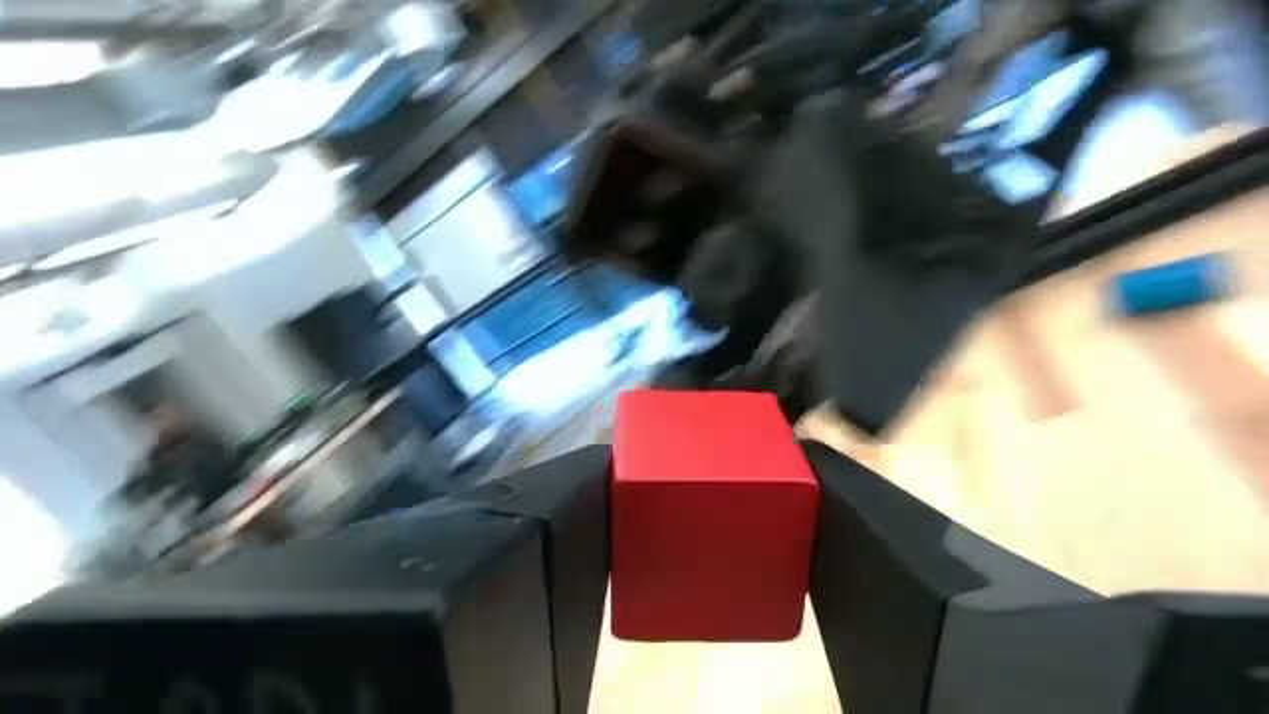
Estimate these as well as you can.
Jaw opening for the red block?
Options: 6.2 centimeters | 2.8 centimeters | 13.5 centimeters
2.8 centimeters
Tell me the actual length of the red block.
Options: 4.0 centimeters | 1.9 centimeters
4.0 centimeters
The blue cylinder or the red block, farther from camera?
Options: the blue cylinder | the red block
the blue cylinder
